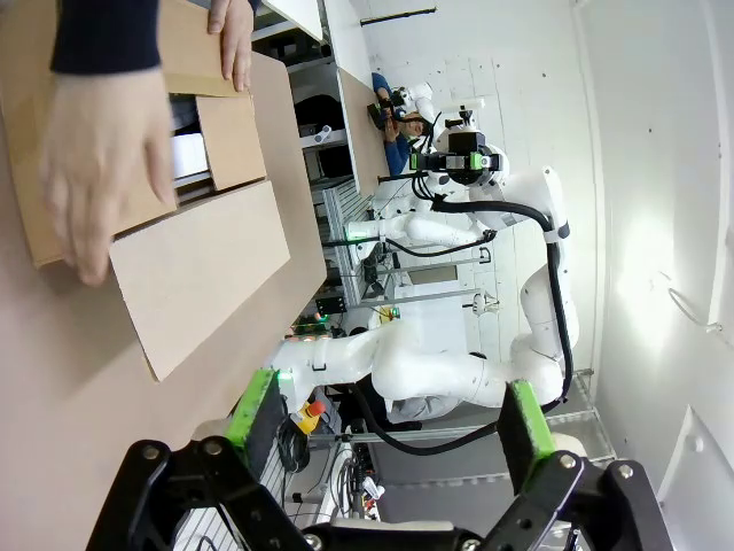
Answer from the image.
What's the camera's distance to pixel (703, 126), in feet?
5.3
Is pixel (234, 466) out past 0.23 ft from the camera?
Yes.
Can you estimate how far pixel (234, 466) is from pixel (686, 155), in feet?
8.9
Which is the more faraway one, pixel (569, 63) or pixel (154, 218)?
pixel (569, 63)
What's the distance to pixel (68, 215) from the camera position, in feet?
0.8
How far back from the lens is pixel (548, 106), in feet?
9.5
